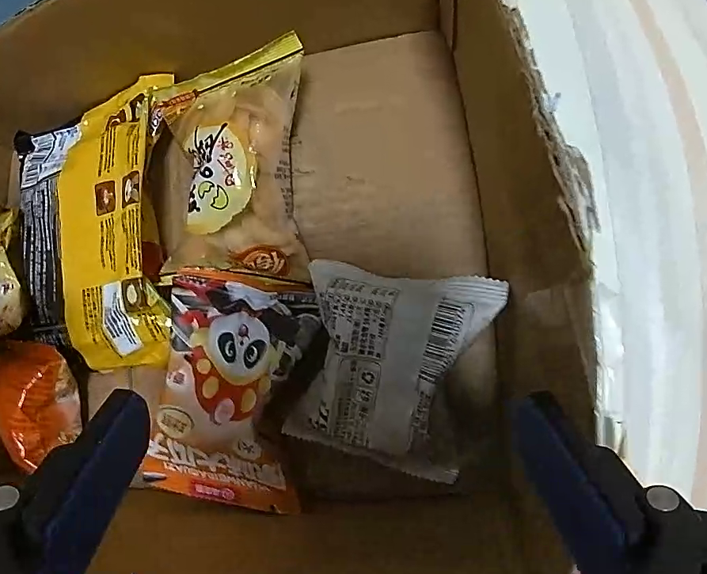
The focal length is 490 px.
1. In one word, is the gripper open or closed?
Open
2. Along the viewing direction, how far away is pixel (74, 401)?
The image puts pixel (74, 401) at a depth of 246 millimetres.
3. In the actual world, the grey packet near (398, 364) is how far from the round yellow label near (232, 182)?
The vector from the grey packet near (398, 364) to the round yellow label near (232, 182) has a length of 105 millimetres.
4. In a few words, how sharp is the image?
Slightly soft, fine print hard to read
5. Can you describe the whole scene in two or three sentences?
Several snack packets lie inside an open cardboard box, including yellow, orange, clear and silvery-white ones. One packet has a cartoon panda on it. Two dark gripper fingers reach in from the lower left and lower right of the view.
